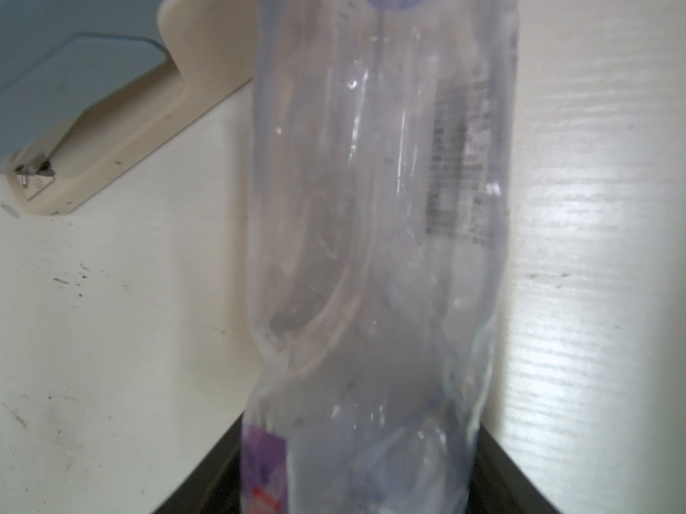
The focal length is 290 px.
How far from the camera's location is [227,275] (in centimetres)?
12.2

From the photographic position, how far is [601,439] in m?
0.089

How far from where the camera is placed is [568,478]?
0.308 ft

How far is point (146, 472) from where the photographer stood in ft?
0.502

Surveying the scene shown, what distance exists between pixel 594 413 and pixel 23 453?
0.300 metres

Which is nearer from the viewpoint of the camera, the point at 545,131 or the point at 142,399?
the point at 545,131

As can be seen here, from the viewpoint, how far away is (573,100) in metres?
0.079

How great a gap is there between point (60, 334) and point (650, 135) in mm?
257

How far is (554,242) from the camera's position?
0.278ft

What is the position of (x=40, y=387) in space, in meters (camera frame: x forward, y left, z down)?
(0.170, 0.170, 0.069)

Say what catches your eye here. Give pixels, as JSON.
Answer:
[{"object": "clear purple-labelled bottle", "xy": [380, 222]}]

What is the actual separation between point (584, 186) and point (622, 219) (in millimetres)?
14

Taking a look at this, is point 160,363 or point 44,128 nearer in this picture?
point 44,128

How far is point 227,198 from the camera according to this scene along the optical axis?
11.5cm

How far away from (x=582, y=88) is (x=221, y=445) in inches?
5.00

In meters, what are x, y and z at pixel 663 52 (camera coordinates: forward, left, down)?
(0.072, -0.084, -0.050)

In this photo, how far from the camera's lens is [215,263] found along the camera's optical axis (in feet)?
0.405

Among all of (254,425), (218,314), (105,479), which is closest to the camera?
(254,425)
